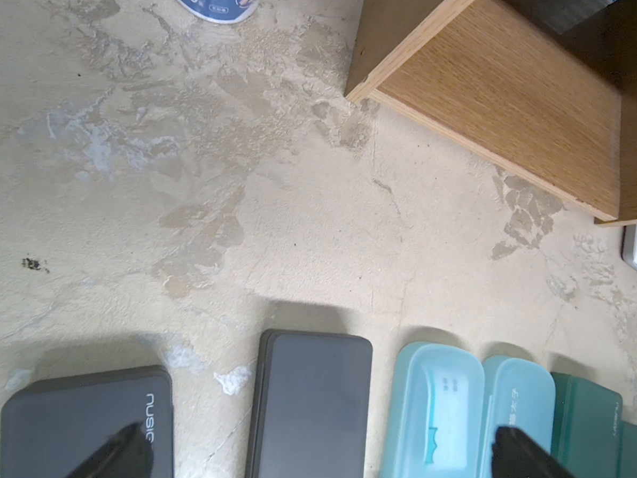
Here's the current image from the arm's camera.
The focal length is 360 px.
Query: i need the depth for the spot at 633,394
In inches, please.
Result: 14.8 in.
Query: depth of the spot at 612,12
In inches, please.
Result: 16.2 in.
Query: Can you tell if the spot at 463,403 is closer to the camera than the spot at 162,238? Yes or no?
Result: No.
Query: Is the camera more than 11 in away from the spot at 276,407? Yes or no?
Result: No.
Query: What's the camera depth reading for the spot at 279,163 in inches?
Result: 9.6 in.
Query: distance camera the spot at 346,220
In inches, please.
Result: 10.2 in.
